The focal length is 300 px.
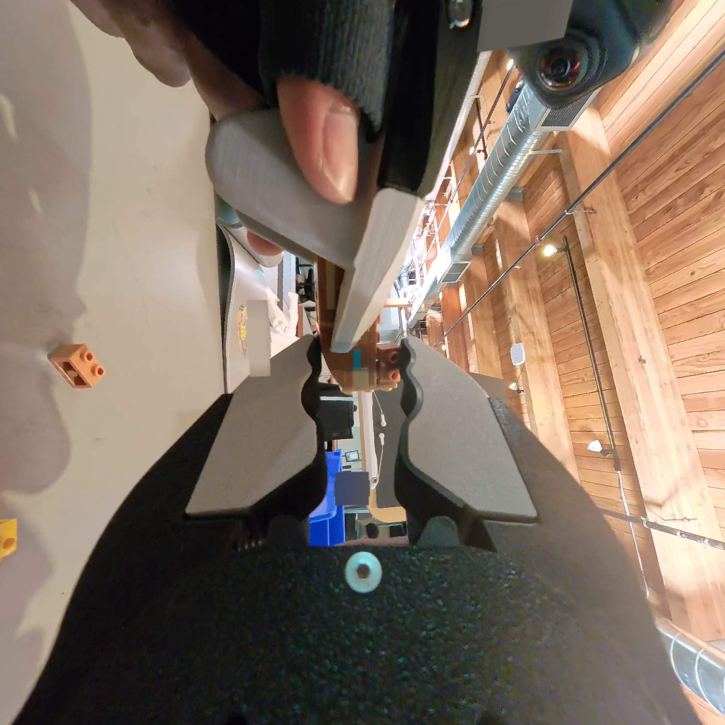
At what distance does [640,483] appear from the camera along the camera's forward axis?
2.23 meters

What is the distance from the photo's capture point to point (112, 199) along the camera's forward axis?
0.507 ft

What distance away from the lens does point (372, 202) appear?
8.3cm

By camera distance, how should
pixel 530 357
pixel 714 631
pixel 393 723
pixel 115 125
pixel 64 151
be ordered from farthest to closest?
pixel 530 357 > pixel 714 631 > pixel 115 125 > pixel 64 151 > pixel 393 723

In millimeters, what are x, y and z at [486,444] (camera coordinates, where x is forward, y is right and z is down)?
(78, 32, 21)

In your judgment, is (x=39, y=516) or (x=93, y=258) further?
(x=93, y=258)

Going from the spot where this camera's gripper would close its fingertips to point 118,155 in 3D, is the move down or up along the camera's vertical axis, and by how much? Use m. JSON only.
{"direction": "up", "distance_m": 0.099}

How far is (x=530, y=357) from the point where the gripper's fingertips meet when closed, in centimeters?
401.4

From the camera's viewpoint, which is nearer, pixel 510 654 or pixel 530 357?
pixel 510 654

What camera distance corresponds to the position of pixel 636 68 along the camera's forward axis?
8.073 ft

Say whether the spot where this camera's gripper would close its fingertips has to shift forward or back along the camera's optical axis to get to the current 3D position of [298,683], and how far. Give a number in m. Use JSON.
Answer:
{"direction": "back", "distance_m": 0.105}

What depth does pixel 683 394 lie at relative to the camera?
2.26 m

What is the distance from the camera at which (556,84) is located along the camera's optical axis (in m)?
0.13

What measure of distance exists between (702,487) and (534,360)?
1769 mm

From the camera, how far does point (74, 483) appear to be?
4.96 inches

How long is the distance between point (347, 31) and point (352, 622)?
108 mm

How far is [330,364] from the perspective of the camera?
122 millimetres

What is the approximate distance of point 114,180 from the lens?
0.512ft

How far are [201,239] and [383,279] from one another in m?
0.22

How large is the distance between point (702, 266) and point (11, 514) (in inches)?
128.03

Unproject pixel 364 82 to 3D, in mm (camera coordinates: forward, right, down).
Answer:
(68, 0, -63)

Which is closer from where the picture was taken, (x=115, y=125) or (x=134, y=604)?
(x=134, y=604)

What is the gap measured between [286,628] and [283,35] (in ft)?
0.35

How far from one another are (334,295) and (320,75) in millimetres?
58

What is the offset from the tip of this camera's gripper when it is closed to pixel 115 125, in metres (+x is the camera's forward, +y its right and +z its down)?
(0.015, -0.128, -0.114)

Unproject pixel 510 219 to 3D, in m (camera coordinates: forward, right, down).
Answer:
(3.982, 1.935, -1.871)

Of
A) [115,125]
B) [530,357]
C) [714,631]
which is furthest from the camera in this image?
[530,357]
